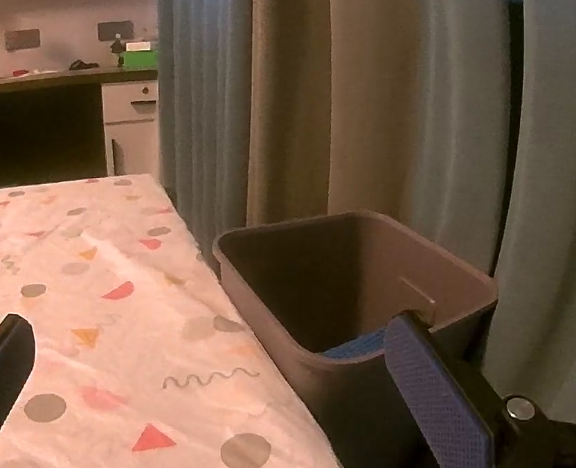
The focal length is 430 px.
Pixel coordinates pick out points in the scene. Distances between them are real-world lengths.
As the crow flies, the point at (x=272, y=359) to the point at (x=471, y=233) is 23.9 centimetres.
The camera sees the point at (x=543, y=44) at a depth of 28.9 centimetres.
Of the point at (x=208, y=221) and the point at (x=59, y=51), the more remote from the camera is the point at (x=59, y=51).
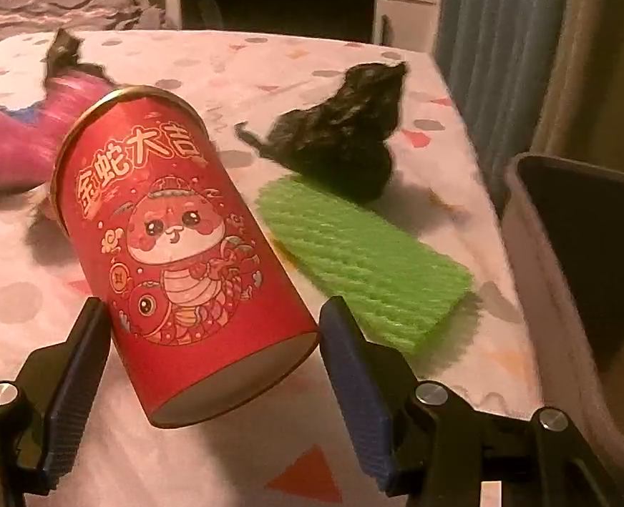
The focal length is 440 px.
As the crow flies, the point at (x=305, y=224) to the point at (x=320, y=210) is 1.2 centimetres.
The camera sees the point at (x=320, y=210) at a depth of 23.6 centimetres.
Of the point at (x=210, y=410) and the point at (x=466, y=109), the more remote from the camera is the point at (x=466, y=109).
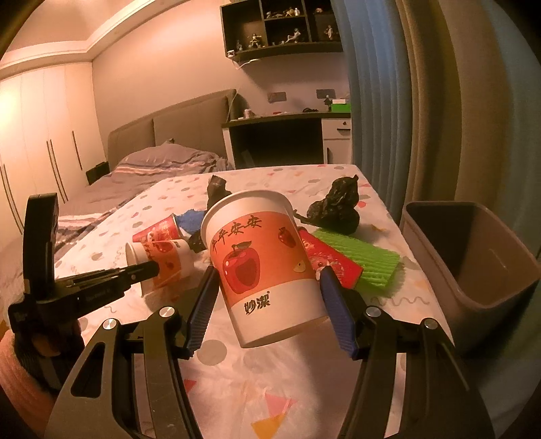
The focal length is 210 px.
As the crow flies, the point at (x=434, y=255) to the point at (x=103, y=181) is 233.3 centimetres.
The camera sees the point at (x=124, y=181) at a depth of 149.4 centimetres.
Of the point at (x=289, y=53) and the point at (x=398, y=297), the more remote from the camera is the point at (x=289, y=53).
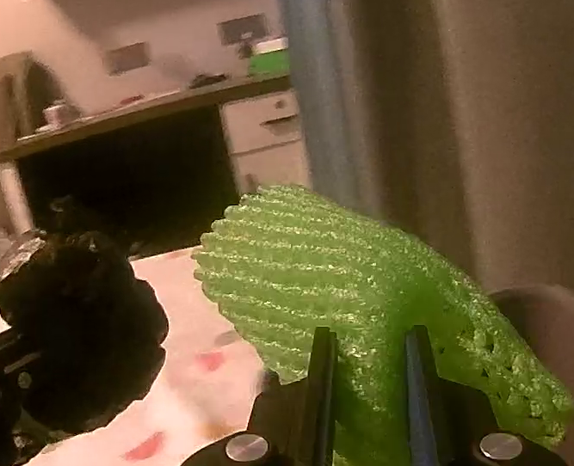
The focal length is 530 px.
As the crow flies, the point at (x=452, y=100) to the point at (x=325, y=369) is 33.5 centimetres.
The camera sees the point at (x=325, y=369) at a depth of 10.5 centimetres.
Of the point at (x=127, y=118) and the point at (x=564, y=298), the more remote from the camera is the point at (x=127, y=118).
